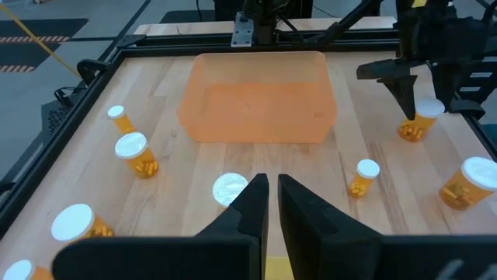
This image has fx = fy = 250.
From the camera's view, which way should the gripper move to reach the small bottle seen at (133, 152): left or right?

Left

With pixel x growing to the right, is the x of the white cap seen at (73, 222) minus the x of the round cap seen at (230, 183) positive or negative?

Negative

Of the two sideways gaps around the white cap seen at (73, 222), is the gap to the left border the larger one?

No

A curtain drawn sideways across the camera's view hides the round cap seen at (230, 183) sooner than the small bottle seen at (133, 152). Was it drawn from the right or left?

Right

